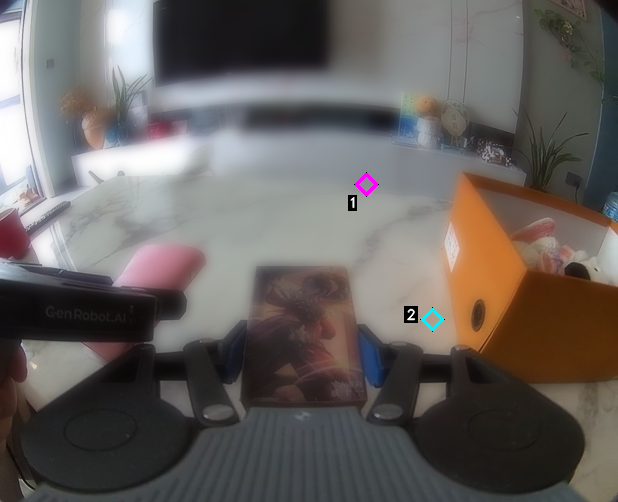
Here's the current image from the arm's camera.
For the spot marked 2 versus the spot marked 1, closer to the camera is the spot marked 2.
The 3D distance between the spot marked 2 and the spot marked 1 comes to 1.339 meters.
